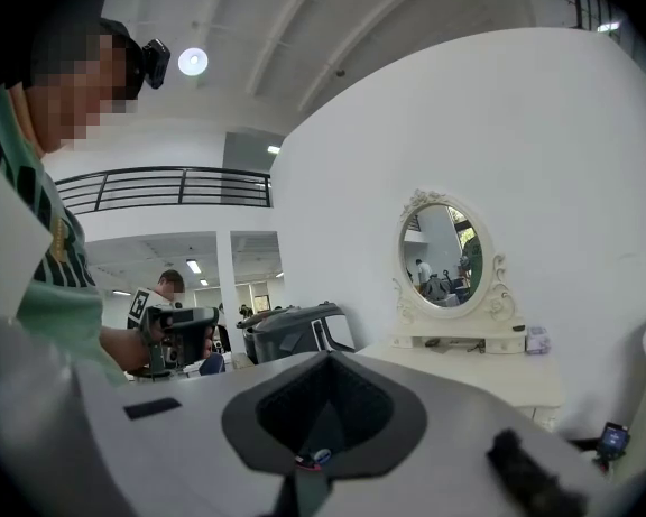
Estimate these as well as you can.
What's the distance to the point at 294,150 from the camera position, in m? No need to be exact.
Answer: 2.25 metres
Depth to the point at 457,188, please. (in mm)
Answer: 701 millimetres
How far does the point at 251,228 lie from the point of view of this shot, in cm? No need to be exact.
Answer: 268 centimetres
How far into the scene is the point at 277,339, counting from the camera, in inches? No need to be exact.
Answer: 36 inches
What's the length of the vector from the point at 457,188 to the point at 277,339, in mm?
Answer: 1284 millimetres
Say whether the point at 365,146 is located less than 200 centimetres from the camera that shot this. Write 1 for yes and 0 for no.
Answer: 1
